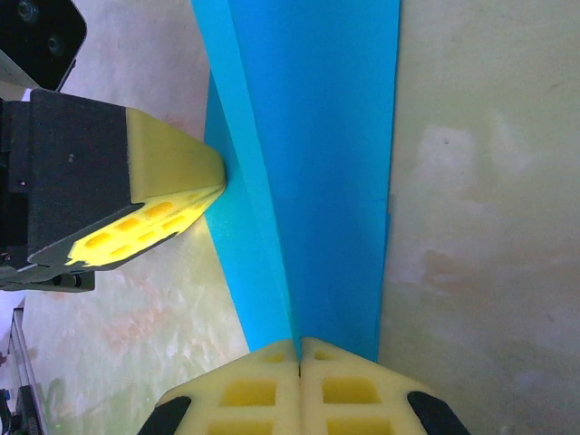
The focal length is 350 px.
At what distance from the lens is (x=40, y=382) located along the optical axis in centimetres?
38.9

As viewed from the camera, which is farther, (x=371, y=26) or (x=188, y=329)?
(x=188, y=329)

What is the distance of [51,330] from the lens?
37.2cm

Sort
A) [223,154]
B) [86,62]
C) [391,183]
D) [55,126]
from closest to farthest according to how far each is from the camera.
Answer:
[391,183], [55,126], [223,154], [86,62]

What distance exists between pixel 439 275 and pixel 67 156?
117 millimetres

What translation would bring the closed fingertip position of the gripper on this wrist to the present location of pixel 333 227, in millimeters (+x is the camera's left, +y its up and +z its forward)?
(-9, 34, 3)

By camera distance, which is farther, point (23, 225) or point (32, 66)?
point (32, 66)

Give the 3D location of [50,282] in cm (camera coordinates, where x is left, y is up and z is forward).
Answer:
(9.8, -2.6, 14.1)

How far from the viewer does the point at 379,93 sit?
9.2cm

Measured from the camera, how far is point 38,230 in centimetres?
10.7

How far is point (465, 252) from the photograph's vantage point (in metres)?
0.07

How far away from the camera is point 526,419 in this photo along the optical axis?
2.51 inches

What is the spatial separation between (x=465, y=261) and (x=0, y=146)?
0.479 ft

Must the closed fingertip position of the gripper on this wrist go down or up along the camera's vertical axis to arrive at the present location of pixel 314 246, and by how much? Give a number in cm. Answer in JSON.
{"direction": "up", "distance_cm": 2.9}

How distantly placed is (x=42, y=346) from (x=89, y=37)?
1.139 ft

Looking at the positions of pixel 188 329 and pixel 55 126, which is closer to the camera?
pixel 55 126

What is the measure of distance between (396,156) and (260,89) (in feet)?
0.17

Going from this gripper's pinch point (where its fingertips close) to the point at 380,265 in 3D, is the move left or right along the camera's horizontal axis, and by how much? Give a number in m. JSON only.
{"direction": "right", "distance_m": 0.020}

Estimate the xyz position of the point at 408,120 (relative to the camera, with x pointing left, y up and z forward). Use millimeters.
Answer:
(-29, 24, 87)

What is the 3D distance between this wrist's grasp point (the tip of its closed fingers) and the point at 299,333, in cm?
0.6

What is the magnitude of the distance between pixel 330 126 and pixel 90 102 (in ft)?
0.28

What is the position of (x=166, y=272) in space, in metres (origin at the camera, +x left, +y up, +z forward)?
(0.064, -0.027, 0.178)

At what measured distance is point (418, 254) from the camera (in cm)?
8.2

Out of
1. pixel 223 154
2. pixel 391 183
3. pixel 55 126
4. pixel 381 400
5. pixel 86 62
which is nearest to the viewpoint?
pixel 381 400

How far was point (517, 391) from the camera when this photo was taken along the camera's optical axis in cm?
6.5

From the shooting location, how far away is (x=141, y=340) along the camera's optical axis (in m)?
0.19

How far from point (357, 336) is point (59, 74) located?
0.18 m
